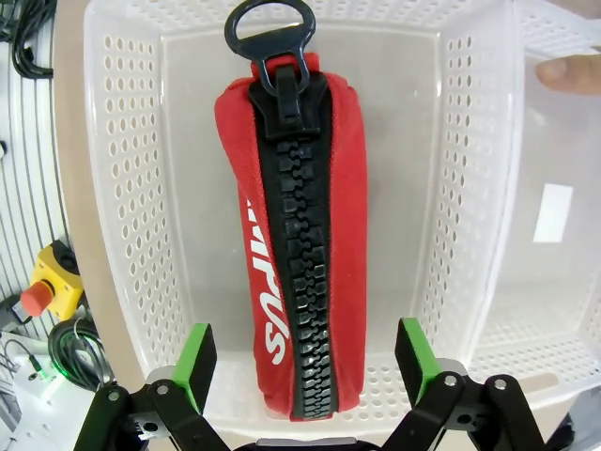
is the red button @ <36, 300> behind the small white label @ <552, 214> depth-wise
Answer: Yes
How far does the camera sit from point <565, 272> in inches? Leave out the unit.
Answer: 9.8
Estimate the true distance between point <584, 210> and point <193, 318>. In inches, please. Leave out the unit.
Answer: 13.9
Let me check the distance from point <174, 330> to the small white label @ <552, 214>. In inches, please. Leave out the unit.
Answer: 12.6
